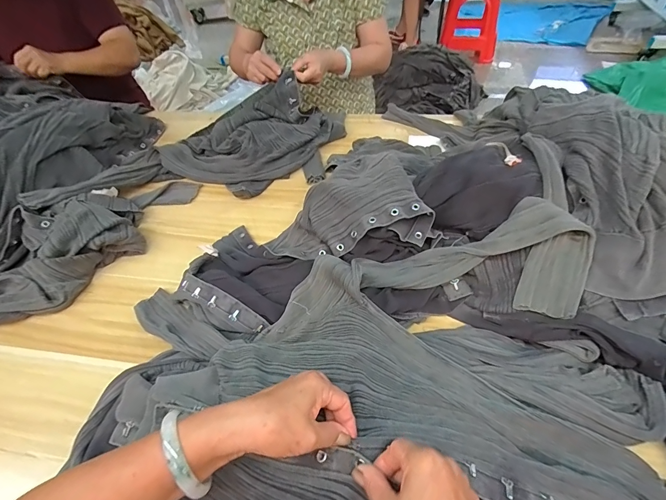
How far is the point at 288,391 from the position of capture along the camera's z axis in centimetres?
30.8

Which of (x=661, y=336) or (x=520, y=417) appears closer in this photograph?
(x=520, y=417)

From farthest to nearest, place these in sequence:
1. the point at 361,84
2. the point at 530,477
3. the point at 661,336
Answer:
the point at 361,84, the point at 661,336, the point at 530,477

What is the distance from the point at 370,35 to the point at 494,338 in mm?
810

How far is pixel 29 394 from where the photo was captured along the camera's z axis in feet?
1.54

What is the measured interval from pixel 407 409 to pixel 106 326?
458 millimetres

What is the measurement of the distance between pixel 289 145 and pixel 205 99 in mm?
1891

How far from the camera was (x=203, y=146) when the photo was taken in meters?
0.78

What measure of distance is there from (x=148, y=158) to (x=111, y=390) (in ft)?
1.69

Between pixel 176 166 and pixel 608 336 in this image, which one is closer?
pixel 608 336

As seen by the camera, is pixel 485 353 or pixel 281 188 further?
pixel 281 188

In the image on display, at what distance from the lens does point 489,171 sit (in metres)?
0.50

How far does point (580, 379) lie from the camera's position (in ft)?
1.31

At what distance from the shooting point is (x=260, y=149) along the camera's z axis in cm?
70.9

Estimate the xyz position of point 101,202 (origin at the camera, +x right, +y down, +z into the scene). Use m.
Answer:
(-0.420, -0.087, 0.629)

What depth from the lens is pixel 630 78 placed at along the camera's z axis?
2.02 metres

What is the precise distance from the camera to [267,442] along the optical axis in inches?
11.07

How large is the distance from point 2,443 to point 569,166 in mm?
837

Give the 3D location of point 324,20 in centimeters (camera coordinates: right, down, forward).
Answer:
(-2.1, -57.4, 86.7)

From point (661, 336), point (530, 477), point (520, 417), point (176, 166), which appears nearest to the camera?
point (530, 477)

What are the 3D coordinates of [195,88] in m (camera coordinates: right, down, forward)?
(-0.902, -1.063, 2.278)

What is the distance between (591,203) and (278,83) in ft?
2.15

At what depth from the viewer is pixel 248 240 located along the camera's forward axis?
62.4cm
